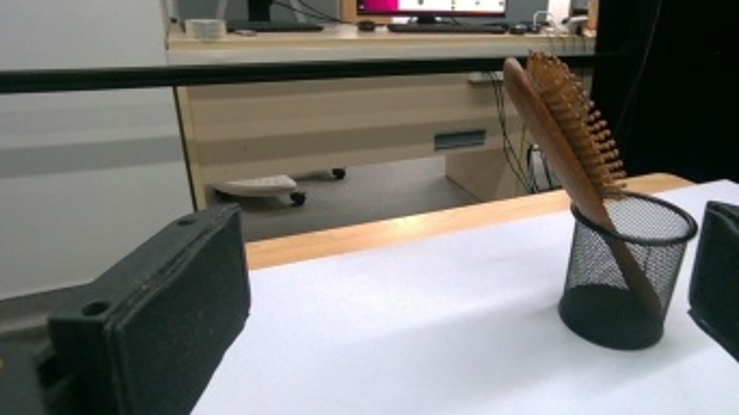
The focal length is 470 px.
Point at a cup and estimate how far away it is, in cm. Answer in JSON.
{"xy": [610, 316], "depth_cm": 35.1}
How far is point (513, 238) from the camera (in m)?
0.521
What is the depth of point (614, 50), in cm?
150.4
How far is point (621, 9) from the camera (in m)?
1.460
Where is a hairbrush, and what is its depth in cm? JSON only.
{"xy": [567, 126], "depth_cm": 29.9}
